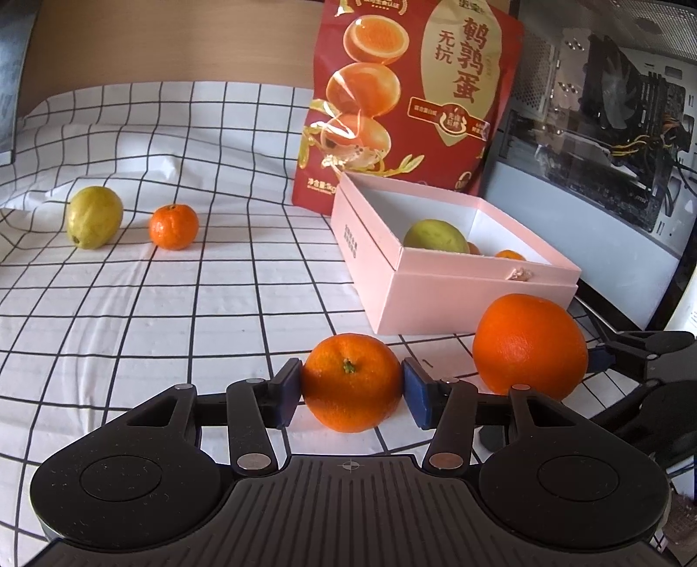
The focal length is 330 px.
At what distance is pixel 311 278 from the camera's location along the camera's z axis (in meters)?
0.276

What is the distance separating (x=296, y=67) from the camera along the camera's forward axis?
374 millimetres

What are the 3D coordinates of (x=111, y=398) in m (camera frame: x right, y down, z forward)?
(-0.127, 0.059, 0.133)

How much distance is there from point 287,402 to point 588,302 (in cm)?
33.8

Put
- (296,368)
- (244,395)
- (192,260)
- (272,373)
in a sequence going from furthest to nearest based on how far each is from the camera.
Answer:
(192,260) > (272,373) > (296,368) > (244,395)

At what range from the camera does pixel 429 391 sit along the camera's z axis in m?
0.106

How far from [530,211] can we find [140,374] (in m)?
0.449

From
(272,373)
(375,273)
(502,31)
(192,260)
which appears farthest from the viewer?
(502,31)

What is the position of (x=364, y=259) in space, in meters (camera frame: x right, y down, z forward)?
(0.012, -0.022, 0.253)

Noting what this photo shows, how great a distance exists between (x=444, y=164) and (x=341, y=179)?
13.7 centimetres

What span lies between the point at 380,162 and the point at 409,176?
0.134 feet

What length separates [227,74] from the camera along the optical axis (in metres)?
0.351

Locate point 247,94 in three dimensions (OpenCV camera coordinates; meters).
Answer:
(-0.138, -0.261, 0.372)

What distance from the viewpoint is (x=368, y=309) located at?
0.801 ft

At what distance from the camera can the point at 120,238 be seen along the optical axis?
273 mm

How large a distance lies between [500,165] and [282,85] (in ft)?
1.097

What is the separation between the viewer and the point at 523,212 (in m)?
0.389

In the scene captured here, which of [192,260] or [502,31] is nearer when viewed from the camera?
[192,260]

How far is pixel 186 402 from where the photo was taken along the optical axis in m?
0.078

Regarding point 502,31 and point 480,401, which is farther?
point 502,31

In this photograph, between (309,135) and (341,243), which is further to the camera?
(309,135)

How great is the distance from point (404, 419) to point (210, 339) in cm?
12.6

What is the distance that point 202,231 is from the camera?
1.033ft
